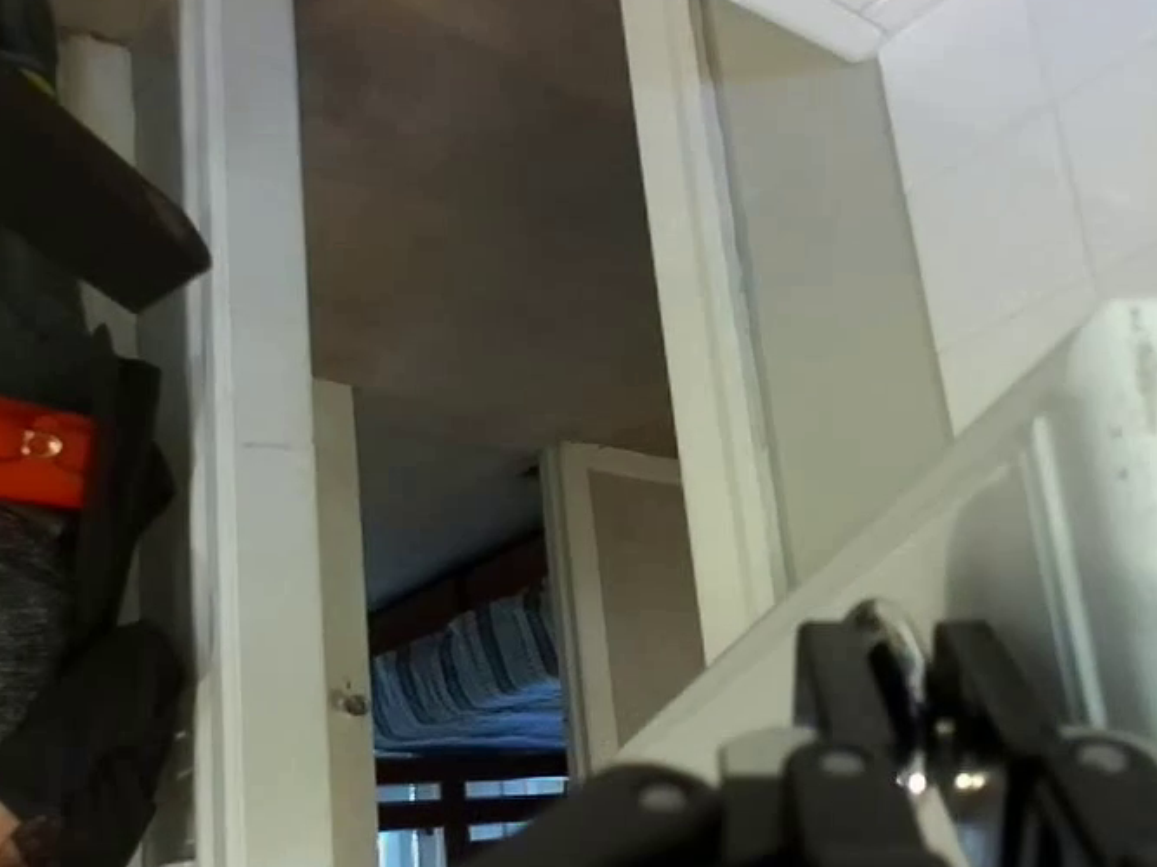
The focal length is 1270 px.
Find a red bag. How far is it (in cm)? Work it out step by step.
Position in the image: (7, 448)
Edge pixels: (1, 500), (12, 400)
Apparent size = √((12 - 1)² + (500 - 400)²) = 101 px
True size ≈ 12.1 cm
Distance from the camera = focal length × true size / apparent size = 1270 × 12.1 / 101 = 152.1 cm
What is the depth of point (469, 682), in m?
5.040
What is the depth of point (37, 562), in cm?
154.1
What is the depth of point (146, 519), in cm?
166.1
